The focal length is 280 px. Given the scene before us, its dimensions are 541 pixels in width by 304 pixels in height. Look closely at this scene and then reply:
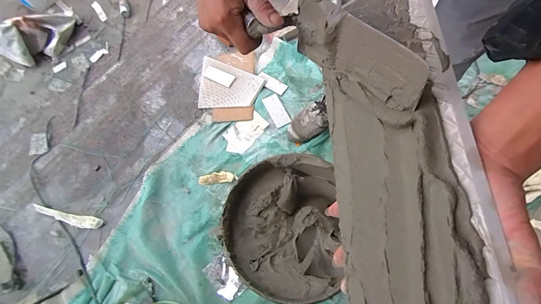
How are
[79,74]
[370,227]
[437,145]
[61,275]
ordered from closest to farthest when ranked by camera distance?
[437,145] → [370,227] → [61,275] → [79,74]

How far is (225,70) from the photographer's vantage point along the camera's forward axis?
1200 millimetres

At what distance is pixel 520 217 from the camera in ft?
0.66

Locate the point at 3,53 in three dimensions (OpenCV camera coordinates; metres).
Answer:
(-1.680, -0.621, 1.737)

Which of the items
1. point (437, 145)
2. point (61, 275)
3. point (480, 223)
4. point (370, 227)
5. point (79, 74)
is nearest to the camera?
point (480, 223)

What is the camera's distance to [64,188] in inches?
39.91

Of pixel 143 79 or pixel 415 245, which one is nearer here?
pixel 415 245

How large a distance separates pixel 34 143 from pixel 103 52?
3.332 ft

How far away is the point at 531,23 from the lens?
21.5 centimetres

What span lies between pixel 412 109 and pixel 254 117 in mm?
871

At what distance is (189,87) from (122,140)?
1.128 feet

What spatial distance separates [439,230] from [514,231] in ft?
0.15

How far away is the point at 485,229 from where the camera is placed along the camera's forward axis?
0.21m

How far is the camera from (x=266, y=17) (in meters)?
0.32

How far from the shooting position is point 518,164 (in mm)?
221

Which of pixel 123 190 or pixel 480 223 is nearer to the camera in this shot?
pixel 480 223

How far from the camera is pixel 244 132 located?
1077mm

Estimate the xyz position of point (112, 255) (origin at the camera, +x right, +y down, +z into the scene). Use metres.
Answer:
(-0.527, 0.347, 0.922)

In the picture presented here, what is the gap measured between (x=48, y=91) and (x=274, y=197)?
79.57 inches

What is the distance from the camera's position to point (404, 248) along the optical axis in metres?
0.23

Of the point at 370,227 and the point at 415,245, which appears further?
the point at 370,227

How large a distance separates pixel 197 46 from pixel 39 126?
1.06 m

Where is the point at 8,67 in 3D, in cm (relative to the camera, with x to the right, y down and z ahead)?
(-175.5, -56.8, 185.3)
